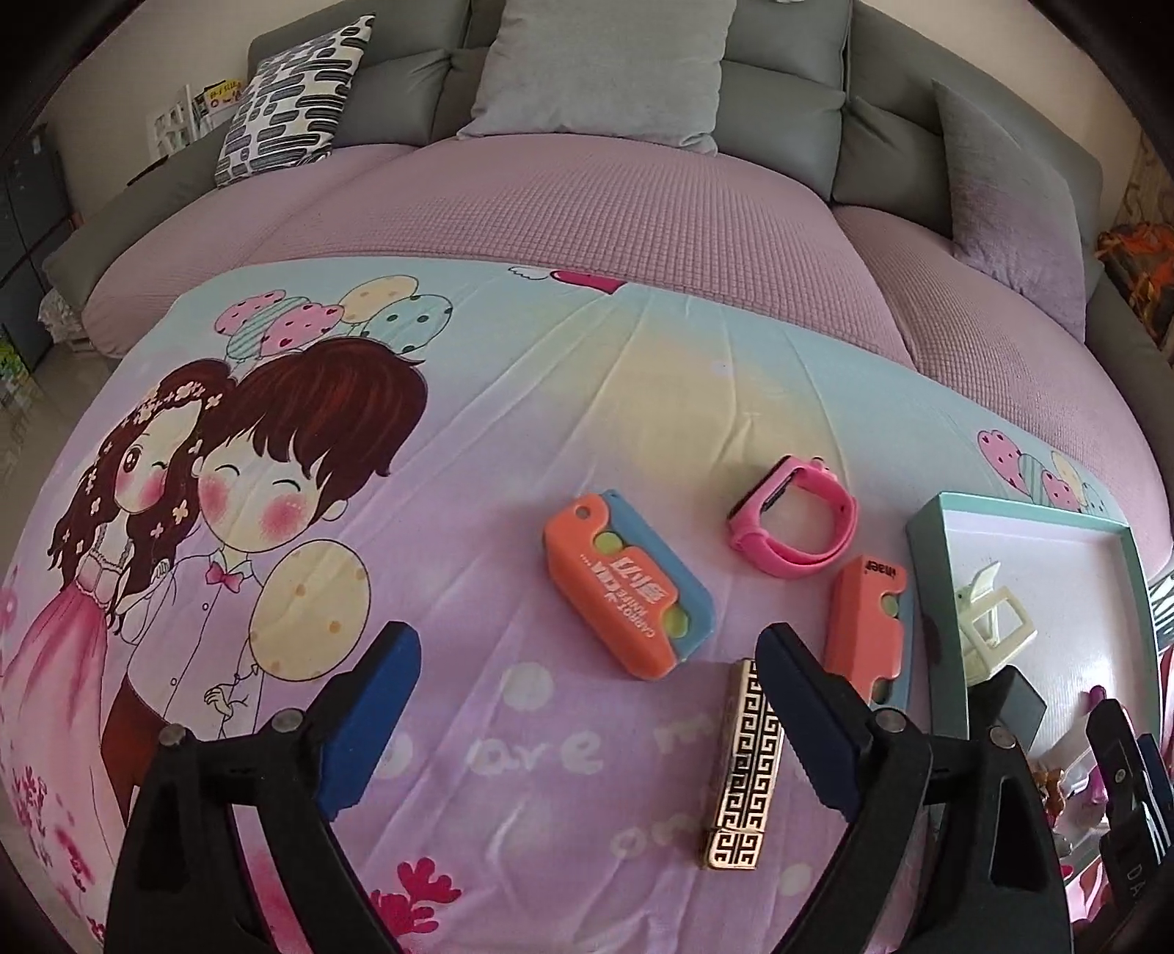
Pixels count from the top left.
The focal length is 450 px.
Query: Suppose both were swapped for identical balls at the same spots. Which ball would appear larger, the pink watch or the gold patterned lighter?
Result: The gold patterned lighter.
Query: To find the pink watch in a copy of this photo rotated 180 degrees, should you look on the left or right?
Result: Left.
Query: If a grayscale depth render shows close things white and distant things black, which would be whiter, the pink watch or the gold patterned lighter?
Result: The gold patterned lighter.
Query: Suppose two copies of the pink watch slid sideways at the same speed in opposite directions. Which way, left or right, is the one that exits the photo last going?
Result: Left.
